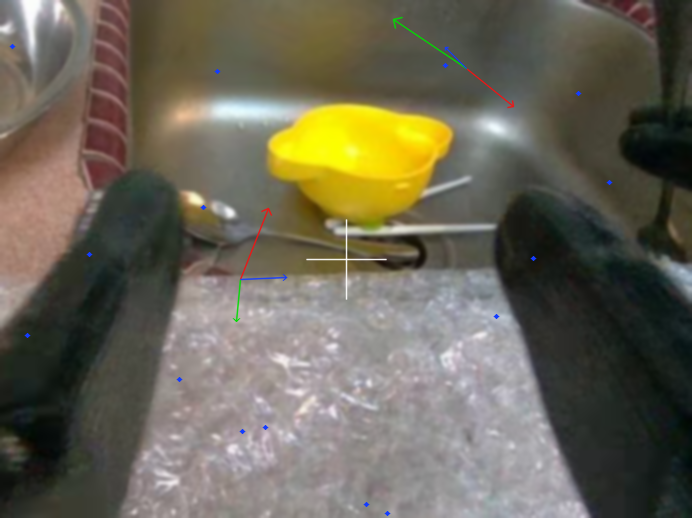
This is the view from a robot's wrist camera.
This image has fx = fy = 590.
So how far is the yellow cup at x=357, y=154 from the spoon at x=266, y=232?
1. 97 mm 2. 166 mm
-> 1.
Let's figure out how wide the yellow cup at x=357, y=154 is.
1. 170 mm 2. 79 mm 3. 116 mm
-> 3.
